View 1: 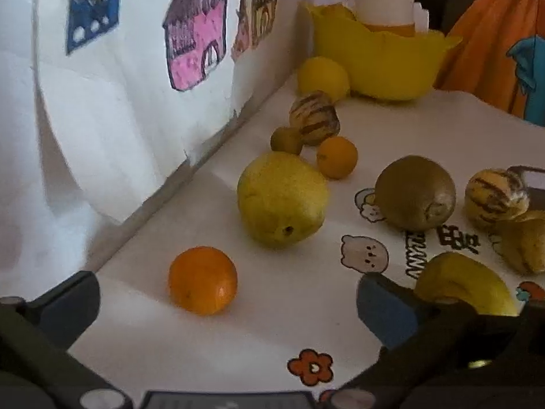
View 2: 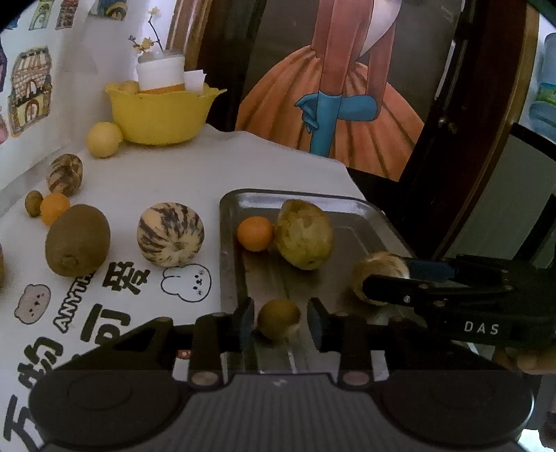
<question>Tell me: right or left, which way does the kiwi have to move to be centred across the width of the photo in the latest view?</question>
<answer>right</answer>
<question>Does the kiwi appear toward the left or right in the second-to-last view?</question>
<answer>right</answer>
